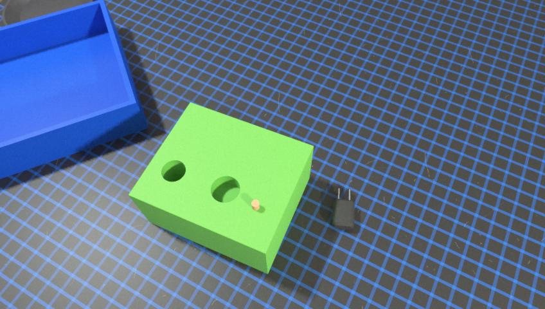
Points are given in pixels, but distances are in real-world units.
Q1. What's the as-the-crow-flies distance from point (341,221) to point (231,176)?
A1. ~13.8 centimetres

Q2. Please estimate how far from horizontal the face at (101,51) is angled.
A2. ~0°

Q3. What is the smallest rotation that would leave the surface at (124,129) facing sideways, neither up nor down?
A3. ~0°

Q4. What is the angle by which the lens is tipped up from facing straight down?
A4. ~30°

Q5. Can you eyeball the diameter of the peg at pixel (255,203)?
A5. ~0.8 centimetres

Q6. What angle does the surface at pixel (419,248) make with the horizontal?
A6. ~0°

